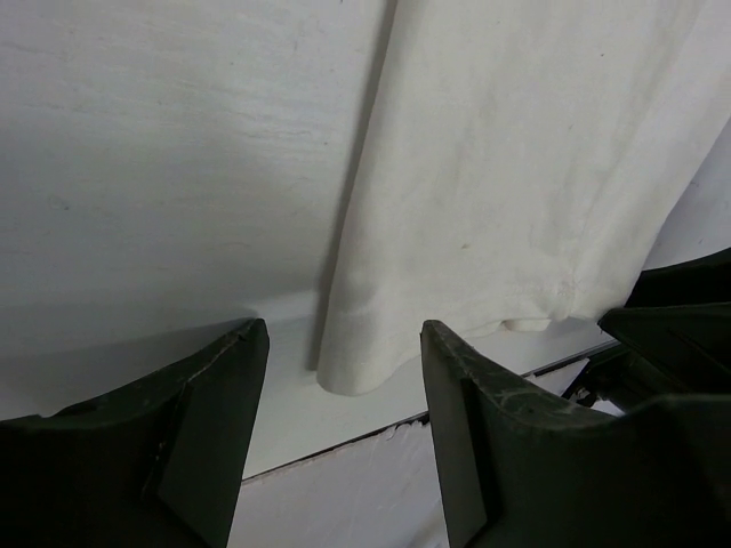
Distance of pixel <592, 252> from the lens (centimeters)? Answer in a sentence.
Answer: Pixel <592, 252> is at a depth of 25 centimeters.
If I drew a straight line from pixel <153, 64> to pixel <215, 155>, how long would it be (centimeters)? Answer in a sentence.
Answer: Measured in 3D, the distance from pixel <153, 64> to pixel <215, 155> is 2 centimeters.
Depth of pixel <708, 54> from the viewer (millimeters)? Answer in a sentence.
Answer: In this image, the depth of pixel <708, 54> is roughly 210 millimeters.
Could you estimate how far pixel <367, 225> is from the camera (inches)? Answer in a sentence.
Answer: The z-distance from the camera to pixel <367, 225> is 6 inches.
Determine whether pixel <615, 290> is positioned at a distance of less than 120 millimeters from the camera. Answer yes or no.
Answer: No.
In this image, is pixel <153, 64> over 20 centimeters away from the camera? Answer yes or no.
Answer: No.
